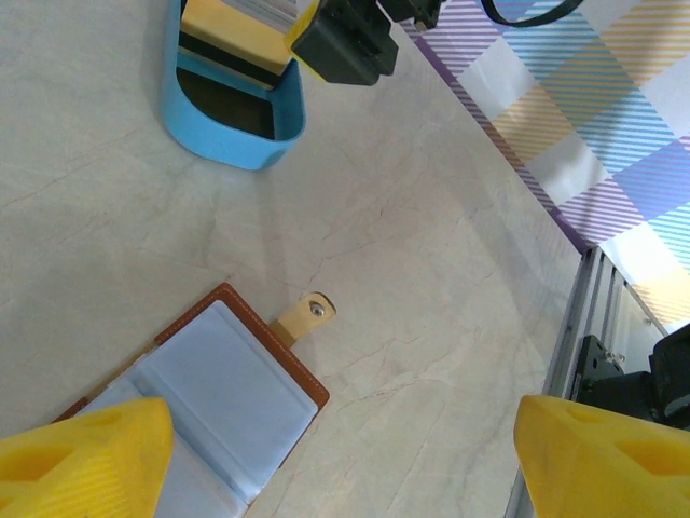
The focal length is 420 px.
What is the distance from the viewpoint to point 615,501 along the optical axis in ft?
0.202

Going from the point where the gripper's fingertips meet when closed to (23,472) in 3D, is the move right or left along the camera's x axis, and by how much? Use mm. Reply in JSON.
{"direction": "left", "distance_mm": 53}

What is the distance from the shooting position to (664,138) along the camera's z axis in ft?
1.871

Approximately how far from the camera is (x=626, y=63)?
55.4 cm

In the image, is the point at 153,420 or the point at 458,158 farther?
the point at 458,158

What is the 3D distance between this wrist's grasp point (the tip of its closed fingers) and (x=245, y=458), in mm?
167

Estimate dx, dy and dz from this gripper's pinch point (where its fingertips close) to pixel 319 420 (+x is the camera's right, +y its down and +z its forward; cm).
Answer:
(-1.3, 7.0, 18.6)

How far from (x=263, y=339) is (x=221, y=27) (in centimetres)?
24.0

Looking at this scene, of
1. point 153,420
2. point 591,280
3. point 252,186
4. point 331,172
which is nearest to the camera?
point 153,420

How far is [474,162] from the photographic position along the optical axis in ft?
1.843

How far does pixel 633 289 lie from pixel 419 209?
47.8 cm

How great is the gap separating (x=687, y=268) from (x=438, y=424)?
54.8cm

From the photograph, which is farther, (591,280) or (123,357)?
(591,280)

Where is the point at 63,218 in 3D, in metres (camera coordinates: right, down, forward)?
(-0.158, -0.024, 0.240)

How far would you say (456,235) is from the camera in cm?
46.3

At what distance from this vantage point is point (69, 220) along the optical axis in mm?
242

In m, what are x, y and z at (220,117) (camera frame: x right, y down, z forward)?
(-0.095, -0.115, 0.338)

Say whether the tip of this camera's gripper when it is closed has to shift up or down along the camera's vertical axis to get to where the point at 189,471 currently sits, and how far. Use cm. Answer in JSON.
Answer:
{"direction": "down", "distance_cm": 7.2}

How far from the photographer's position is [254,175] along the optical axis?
336 mm

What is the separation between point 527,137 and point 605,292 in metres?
0.264

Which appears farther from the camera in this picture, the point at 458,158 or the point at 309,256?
the point at 458,158

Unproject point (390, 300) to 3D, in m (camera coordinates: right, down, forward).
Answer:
(0.045, 0.034, 0.364)

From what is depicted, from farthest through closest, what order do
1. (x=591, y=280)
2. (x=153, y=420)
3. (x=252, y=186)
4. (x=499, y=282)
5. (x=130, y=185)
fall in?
(x=591, y=280)
(x=499, y=282)
(x=252, y=186)
(x=130, y=185)
(x=153, y=420)

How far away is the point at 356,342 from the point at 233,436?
0.120 metres

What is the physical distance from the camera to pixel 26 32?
27.6 cm

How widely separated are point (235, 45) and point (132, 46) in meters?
0.078

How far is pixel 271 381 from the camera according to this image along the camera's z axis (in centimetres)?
26.0
